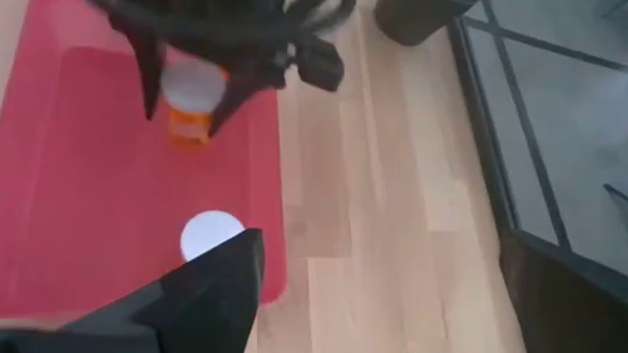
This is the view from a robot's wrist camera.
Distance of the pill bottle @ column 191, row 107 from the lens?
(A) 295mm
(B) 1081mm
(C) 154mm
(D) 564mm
(A) 295mm
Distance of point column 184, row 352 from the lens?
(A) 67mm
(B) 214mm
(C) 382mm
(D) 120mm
(A) 67mm
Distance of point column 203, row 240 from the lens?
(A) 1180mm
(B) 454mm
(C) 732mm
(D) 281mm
(D) 281mm
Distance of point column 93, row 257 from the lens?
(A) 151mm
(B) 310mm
(B) 310mm
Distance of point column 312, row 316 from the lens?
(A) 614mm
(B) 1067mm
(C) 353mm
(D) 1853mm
(C) 353mm
